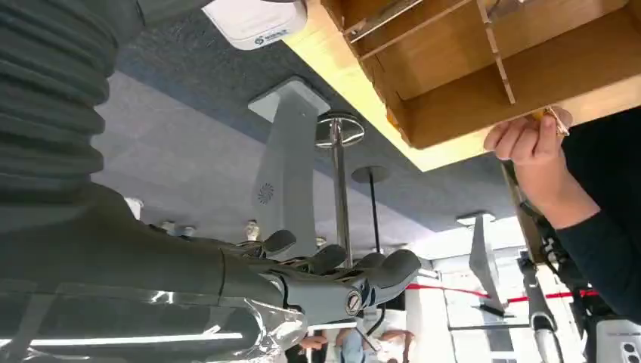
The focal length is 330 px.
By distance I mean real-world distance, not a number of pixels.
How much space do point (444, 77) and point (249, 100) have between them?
140.3cm

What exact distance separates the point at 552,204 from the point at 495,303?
2.820m

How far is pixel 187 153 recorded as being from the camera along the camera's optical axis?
2031 millimetres

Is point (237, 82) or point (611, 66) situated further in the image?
point (237, 82)

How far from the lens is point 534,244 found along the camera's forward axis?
2.052 metres

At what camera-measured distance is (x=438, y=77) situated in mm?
328

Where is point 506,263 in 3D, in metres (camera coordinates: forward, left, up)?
(4.925, -2.814, -1.216)

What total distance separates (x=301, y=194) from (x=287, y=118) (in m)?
0.354

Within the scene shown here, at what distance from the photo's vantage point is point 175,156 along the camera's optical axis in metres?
2.063

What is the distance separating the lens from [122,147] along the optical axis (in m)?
1.940

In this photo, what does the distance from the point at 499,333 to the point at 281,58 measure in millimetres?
5243

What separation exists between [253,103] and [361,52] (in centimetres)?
138.2

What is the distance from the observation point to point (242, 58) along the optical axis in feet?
4.479

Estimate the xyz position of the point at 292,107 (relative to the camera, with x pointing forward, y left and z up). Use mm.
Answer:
(1519, 132, 355)

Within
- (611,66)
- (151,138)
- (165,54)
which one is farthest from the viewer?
(151,138)

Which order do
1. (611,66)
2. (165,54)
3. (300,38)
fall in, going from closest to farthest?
(611,66) < (300,38) < (165,54)

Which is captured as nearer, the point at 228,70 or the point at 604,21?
the point at 604,21

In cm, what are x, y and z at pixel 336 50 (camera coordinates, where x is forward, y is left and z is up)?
(39.1, -1.8, 16.0)

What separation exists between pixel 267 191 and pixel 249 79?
0.522 meters

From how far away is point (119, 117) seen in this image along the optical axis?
1.675 metres

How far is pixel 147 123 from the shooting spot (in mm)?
1730

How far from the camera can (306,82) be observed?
1509mm

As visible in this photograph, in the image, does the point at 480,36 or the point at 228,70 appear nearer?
the point at 480,36
